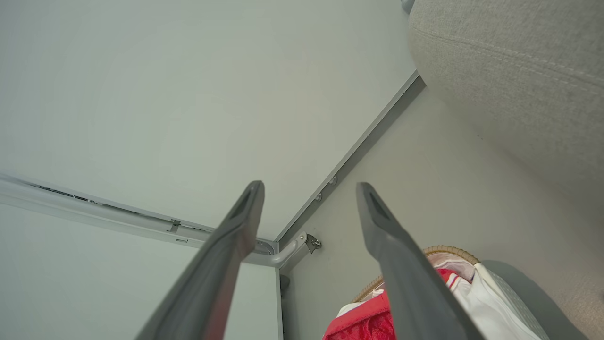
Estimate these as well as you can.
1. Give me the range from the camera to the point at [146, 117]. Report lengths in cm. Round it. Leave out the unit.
71
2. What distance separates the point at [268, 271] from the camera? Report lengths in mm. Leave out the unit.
1091
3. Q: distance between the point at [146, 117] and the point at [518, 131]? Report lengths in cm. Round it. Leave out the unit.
85
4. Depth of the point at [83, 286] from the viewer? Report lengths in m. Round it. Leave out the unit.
0.72
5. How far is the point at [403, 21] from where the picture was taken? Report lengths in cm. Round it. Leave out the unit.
65
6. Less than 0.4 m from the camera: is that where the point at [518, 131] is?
yes
